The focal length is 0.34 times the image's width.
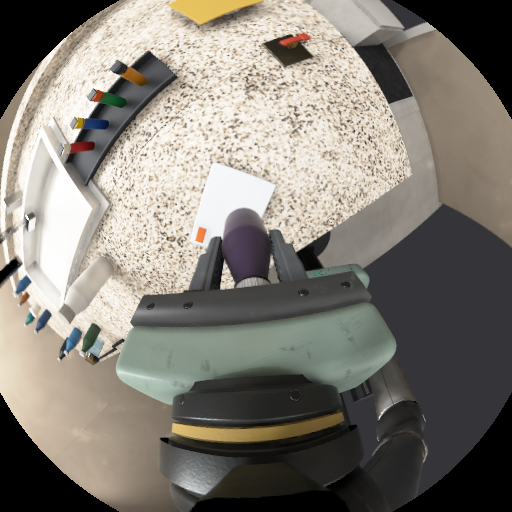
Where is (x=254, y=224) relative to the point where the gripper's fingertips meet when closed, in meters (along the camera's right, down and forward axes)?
(0.008, -0.013, -0.018)

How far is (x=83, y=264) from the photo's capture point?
377 mm

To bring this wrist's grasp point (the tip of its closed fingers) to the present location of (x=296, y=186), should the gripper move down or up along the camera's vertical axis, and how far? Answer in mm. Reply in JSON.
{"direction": "up", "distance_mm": 127}

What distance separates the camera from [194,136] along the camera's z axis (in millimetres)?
260

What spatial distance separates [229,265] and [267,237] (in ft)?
0.133

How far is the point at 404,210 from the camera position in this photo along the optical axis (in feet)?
4.344

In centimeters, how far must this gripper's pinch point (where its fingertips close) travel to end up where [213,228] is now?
21.0

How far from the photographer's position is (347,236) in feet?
4.749

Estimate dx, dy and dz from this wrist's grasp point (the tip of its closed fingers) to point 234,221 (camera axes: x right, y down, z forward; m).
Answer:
(-0.010, -0.018, -0.008)

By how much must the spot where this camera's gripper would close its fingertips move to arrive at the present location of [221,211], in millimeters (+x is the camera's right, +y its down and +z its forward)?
(-59, -75, 172)

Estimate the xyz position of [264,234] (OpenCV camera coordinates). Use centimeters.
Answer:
(0.7, -1.7, 14.1)

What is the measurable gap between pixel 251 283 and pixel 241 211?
102 millimetres

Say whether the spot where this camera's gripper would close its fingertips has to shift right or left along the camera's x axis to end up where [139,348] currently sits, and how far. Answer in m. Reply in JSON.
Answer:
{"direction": "left", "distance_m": 0.036}

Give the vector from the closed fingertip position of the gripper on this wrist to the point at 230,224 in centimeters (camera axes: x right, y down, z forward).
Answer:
(-1.4, -1.5, -0.8)

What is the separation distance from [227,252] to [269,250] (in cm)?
3.2

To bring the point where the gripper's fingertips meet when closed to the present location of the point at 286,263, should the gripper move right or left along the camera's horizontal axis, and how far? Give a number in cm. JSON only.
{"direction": "right", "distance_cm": 2.9}

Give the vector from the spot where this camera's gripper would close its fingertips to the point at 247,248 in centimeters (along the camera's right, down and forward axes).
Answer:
(0.3, 0.8, -4.2)

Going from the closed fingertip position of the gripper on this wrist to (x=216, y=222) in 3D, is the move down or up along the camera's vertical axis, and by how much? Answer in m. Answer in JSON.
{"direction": "up", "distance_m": 0.055}

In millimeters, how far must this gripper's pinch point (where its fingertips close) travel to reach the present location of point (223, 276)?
285

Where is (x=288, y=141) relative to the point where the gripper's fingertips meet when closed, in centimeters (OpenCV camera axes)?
(7.1, -20.4, 11.6)
